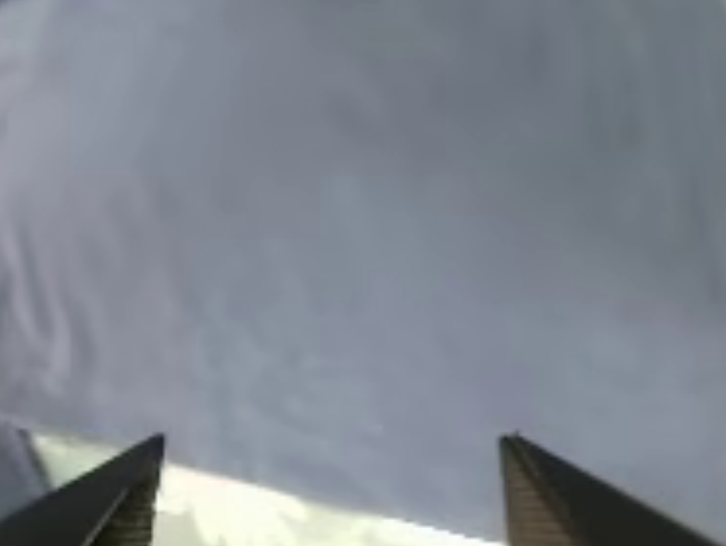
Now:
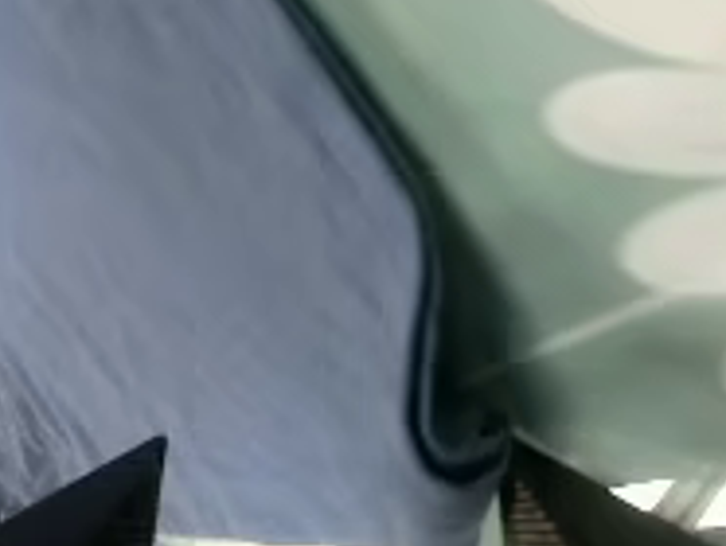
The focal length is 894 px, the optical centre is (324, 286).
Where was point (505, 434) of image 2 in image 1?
moved
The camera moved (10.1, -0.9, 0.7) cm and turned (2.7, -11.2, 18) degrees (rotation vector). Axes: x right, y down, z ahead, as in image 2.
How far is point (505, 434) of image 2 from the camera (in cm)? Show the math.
Match in image 1: it moved, so can't triangulate
Depth: about 18.8 cm
